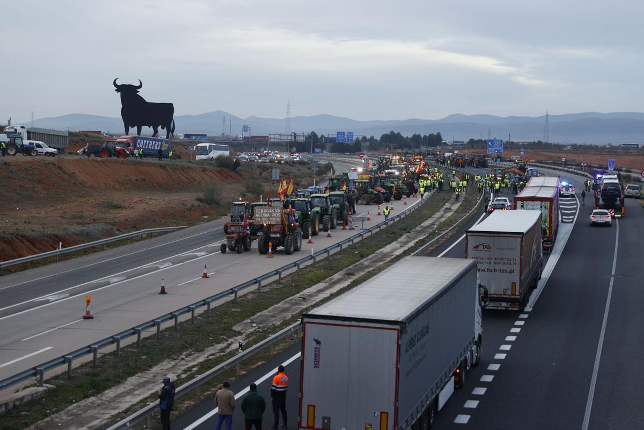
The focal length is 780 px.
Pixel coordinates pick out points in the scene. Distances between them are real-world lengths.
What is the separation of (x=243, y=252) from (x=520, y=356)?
70.4 feet

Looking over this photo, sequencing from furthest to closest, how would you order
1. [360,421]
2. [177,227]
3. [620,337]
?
[177,227], [620,337], [360,421]

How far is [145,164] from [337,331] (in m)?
64.0

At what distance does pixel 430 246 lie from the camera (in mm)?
43469

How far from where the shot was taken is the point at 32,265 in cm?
3662

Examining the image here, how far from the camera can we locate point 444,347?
15836 millimetres

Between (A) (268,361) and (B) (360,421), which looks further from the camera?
(A) (268,361)

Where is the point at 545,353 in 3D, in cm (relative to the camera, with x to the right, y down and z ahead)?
(635, 394, 2205)

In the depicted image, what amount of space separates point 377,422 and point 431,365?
2620mm

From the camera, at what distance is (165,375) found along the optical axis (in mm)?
19094

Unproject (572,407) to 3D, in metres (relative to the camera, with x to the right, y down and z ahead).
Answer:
(5.52, 4.23, 17.08)

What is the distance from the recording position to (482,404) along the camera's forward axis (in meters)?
17.2

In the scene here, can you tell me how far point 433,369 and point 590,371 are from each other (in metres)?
7.25

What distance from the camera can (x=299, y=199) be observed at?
45.8 m

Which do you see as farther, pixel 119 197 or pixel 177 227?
pixel 119 197

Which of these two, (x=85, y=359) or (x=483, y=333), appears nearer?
(x=85, y=359)

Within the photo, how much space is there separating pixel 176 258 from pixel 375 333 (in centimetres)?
2753

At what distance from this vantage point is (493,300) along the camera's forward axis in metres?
27.1

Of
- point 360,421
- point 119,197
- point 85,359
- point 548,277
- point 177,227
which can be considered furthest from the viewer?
point 119,197

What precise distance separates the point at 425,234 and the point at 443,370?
3477 centimetres

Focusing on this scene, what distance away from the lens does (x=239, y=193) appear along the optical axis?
7212cm

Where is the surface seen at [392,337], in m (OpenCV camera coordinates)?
(1.13, 1.97, 12.51)

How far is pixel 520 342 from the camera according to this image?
2348 cm
